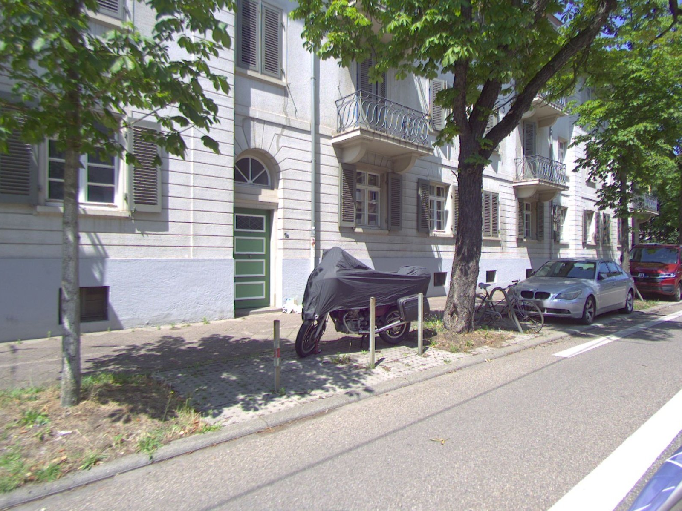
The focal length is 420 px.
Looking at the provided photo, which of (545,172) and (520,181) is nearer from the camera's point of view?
(520,181)

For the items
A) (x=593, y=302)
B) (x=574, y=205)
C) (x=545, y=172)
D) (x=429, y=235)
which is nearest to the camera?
(x=593, y=302)

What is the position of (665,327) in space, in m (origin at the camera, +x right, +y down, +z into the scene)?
(6.91, 1.48, 9.07)

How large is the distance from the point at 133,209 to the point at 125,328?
2077 mm

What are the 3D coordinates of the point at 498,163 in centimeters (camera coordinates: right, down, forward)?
(626, -354, 1681)

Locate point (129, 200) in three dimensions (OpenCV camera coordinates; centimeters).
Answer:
(-386, -97, 768)

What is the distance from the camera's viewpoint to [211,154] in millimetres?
8753

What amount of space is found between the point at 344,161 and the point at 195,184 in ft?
14.2

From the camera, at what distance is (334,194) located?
11270 millimetres

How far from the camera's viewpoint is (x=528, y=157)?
18.4 m

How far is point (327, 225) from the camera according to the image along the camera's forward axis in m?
11.1

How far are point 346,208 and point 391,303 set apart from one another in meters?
5.17

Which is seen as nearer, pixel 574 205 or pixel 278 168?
pixel 278 168

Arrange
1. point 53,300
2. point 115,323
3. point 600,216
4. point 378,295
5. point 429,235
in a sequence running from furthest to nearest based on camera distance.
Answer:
point 600,216 → point 429,235 → point 115,323 → point 53,300 → point 378,295

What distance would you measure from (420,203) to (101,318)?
9412 mm

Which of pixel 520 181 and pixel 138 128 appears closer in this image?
pixel 138 128

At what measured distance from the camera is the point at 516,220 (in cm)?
1777

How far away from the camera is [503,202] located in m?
17.1

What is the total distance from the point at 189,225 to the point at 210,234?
47 cm

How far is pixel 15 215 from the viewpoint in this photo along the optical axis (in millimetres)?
6662

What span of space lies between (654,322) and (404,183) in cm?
717

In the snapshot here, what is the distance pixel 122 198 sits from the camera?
303 inches

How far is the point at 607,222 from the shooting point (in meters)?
24.3
